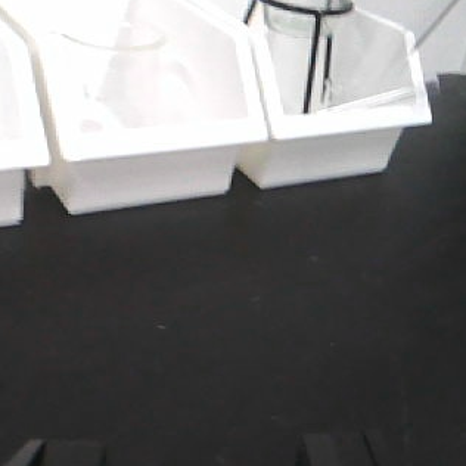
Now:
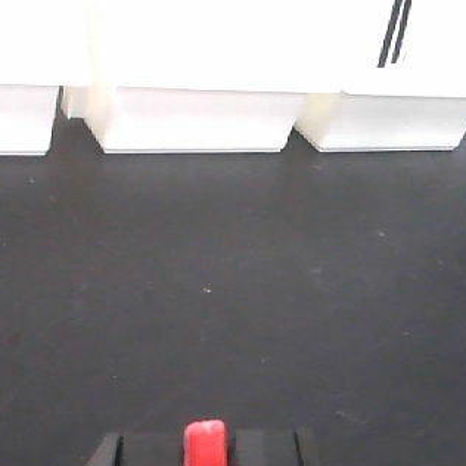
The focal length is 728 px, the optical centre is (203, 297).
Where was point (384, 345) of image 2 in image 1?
[312, 357]
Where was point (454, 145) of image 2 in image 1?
[383, 167]
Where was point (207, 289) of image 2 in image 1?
[161, 326]
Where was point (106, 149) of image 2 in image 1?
[71, 211]
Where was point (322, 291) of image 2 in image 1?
[260, 316]
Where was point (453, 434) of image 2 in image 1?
[368, 425]
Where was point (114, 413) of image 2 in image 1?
[86, 439]
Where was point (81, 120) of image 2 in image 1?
[48, 187]
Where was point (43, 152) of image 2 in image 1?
[17, 221]
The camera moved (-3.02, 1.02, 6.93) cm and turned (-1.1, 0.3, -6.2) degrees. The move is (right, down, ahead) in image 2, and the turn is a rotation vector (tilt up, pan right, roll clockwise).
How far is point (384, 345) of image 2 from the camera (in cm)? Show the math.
Same point in image 1: (312, 357)
Lens distortion: small
With the camera's turn undone = (312, 357) rotated by (1.1, -0.3, 6.2) degrees = (302, 354)
Shift in x = 302 - 384 = -82 px
Pixels from centre = 302 - 203 = 99 px
Depth = (focal length * move right - pixels from centre * move ahead) / shift = (728 * (-3.02) - 99 * 6.93) / (-82) = (-2198.56 - 686.07) / (-82) = -2884.63 / (-82) = 35.2 cm
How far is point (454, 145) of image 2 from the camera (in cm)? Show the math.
Same point in image 1: (383, 167)
Lens distortion: small
With the camera's turn undone = (383, 167) rotated by (1.1, -0.3, 6.2) degrees = (393, 173)
Shift in x = 393 - 454 = -61 px
Pixels from centre = 393 - 203 = 190 px
Depth = (focal length * move right - pixels from centre * move ahead) / shift = (728 * (-3.02) - 190 * 6.93) / (-61) = (-2198.56 - 1316.7) / (-61) = -3515.26 / (-61) = 57.6 cm
